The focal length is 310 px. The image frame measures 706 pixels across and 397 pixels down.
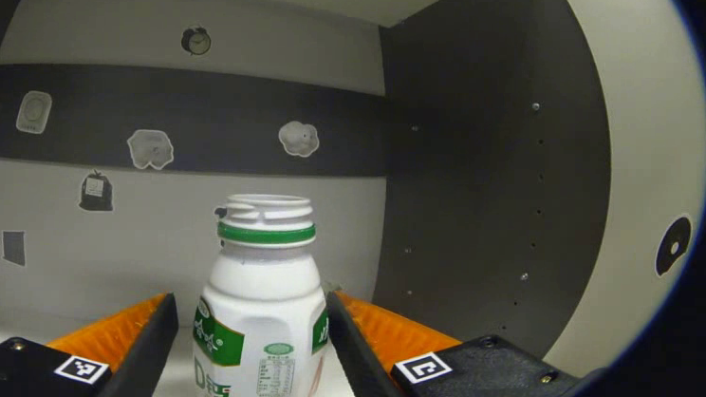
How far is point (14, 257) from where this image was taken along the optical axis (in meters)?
0.162

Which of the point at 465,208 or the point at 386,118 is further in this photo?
the point at 386,118

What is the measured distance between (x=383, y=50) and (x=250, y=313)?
401 millimetres

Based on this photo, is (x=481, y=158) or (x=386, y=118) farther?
(x=386, y=118)

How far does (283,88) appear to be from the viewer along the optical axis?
1.004 feet

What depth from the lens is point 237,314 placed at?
0.097 m

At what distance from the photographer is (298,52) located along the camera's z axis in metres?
0.310

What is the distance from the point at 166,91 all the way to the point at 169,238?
174mm

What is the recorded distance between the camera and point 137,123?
0.750 ft

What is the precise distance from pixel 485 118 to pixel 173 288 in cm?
37.6

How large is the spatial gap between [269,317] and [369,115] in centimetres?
32.5

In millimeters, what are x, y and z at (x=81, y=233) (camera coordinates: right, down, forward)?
(-260, 54, 211)

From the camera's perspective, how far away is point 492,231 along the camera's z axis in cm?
27.3

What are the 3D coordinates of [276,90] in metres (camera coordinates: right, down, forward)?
(-0.079, -0.133, 0.302)

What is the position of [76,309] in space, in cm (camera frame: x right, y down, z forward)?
(-28.0, 16.3, 21.1)

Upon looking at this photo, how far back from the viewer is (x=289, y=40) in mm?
301

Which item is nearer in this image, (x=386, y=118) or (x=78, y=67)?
(x=78, y=67)

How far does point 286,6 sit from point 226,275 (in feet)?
1.141

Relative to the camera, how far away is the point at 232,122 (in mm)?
282

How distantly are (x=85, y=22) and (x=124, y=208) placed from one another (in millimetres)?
239

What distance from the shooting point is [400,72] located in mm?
362
